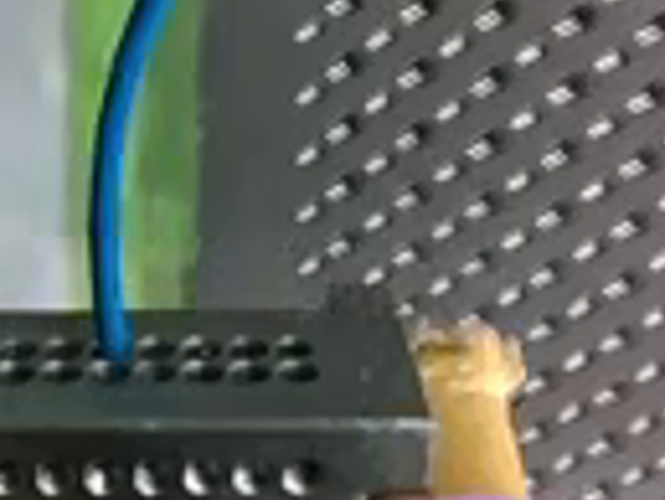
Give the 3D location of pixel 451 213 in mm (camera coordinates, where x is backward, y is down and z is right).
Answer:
(-454, -11, 34)

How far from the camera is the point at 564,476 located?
501 millimetres

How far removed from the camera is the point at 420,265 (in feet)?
1.53

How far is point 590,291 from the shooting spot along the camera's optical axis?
0.46 meters

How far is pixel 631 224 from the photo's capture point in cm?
44.6

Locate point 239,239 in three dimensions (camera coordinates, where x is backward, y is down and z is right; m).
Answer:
(-0.479, -0.003, -0.028)

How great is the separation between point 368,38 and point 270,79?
0.03 meters

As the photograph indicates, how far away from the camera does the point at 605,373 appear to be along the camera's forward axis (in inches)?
18.68

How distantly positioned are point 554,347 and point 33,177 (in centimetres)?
16.8

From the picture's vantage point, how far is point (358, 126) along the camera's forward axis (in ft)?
1.46

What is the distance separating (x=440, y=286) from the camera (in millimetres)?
473

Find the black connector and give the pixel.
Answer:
[146,404]

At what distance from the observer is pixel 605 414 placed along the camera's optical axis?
483mm
